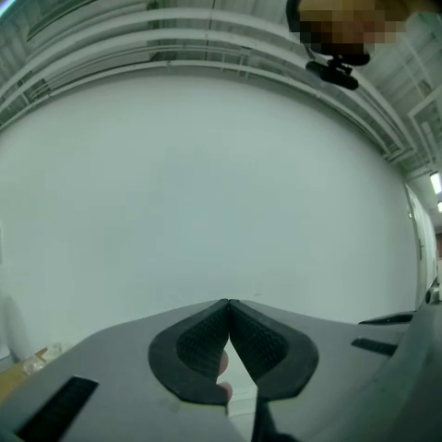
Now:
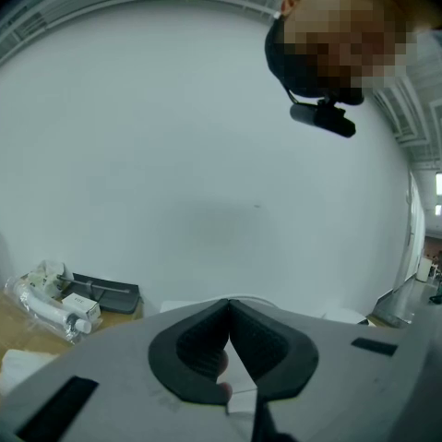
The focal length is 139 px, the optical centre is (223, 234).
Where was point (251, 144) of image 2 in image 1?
[244, 233]
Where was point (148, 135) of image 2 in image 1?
[144, 237]
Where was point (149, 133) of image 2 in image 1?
[145, 235]
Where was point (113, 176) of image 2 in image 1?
[116, 279]
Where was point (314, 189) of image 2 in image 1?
[313, 260]
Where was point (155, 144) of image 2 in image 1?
[152, 247]
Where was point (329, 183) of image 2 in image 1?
[329, 246]
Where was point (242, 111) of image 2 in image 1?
[232, 198]
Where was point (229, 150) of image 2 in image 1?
[223, 246]
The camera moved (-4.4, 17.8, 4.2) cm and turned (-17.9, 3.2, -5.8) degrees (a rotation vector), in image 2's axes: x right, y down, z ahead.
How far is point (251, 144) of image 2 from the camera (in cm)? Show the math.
Match in image 1: (244, 233)
Lens distortion: too large to triangulate
Estimated depth ≈ 45.7 cm
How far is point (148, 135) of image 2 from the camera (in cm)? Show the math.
Match in image 1: (144, 237)
Lens distortion: too large to triangulate
Estimated depth ≈ 37.3 cm
